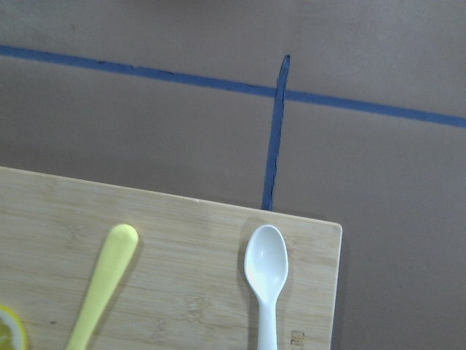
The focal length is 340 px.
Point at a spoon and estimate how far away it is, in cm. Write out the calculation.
Location: (120, 243)
Edge pixels: (90, 284), (112, 294)
Span in pixels = √((112 − 90)² + (294 − 284)²) = 24 px
Actual span ≈ 1.8 cm
Depth = focal length × actual span ÷ span in pixels = 340 × 1.8 ÷ 24 = 25.5 cm
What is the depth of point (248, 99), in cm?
30.4
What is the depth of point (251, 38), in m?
0.314
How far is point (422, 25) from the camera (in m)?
0.328
